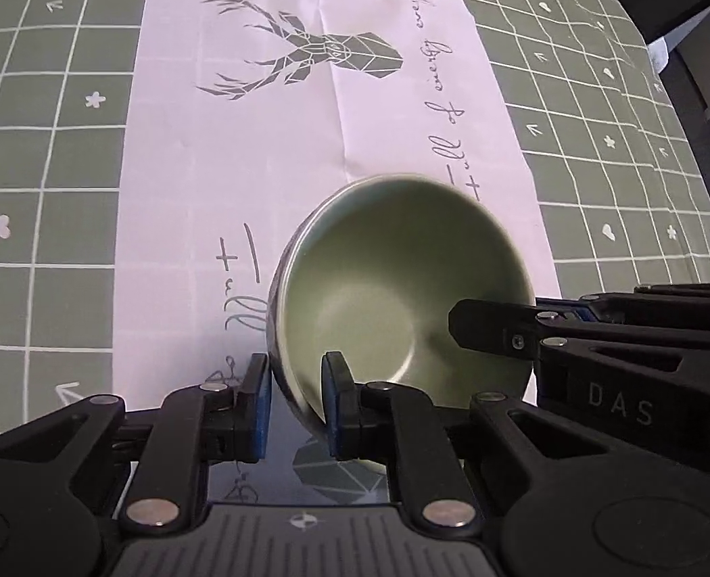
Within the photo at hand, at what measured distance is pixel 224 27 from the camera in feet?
1.09

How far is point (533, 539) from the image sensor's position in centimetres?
5.6

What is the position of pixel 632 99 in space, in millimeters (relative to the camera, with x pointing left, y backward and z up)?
(-319, -478, 203)

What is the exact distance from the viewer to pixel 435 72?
0.38m

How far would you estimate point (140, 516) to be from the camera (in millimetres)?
59

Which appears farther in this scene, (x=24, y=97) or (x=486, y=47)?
(x=486, y=47)

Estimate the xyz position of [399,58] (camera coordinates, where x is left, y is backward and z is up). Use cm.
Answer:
(-3.9, -37.8, 18.4)

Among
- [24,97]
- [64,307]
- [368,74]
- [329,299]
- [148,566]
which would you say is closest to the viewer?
[148,566]

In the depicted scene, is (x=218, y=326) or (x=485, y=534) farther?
(x=218, y=326)

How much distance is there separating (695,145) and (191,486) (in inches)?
98.23

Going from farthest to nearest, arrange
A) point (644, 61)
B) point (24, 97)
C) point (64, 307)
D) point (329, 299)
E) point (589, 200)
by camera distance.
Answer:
point (644, 61) > point (589, 200) > point (24, 97) > point (64, 307) > point (329, 299)

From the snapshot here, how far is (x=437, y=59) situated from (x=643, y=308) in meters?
0.30

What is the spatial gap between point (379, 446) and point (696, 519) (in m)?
0.07

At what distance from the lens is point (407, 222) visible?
0.18 meters

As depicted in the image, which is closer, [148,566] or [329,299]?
[148,566]

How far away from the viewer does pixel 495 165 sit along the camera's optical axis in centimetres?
36.8

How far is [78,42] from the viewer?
11.44 inches

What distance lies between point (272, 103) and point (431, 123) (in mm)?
120

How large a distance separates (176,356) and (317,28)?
27.2cm

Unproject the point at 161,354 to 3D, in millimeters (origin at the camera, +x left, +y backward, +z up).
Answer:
(101, -252, -36)

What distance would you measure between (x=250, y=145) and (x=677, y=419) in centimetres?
28.4

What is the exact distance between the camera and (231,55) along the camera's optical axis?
0.33 meters

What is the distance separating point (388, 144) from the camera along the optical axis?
341 millimetres
